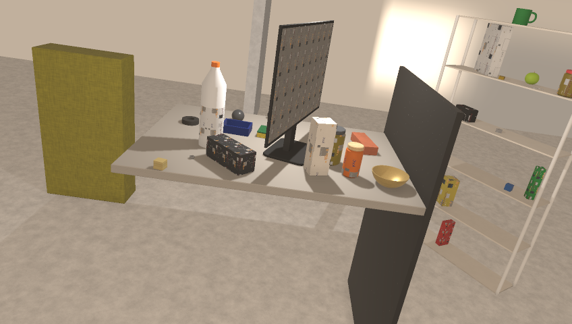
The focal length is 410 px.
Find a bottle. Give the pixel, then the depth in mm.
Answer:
(212, 104), 1450 mm

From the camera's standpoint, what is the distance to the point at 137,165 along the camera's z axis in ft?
4.309

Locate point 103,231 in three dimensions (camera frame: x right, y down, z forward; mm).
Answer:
(-1104, 418, 2475)

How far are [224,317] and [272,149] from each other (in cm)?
93.2

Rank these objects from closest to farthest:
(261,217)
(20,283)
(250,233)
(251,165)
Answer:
(251,165), (20,283), (250,233), (261,217)

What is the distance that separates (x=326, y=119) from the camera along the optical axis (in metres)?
1.401

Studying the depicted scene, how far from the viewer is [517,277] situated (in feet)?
8.181

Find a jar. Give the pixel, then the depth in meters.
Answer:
(353,160), 1.413 meters

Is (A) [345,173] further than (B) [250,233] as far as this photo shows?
No

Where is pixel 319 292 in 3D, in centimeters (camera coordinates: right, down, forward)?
(18.2, 71.3, 223.5)

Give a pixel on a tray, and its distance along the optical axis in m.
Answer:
(237, 129), 1.679 m

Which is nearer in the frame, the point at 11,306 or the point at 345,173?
the point at 345,173

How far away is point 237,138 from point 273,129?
38.6cm

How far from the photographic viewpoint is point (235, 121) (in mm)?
1755

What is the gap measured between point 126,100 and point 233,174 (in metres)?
1.530

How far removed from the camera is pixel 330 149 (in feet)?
4.582

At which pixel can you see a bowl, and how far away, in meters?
(390, 175), 1.476 meters

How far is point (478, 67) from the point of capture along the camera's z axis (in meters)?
2.468

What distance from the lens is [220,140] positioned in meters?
1.405

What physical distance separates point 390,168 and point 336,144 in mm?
215

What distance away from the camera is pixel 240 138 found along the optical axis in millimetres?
1662
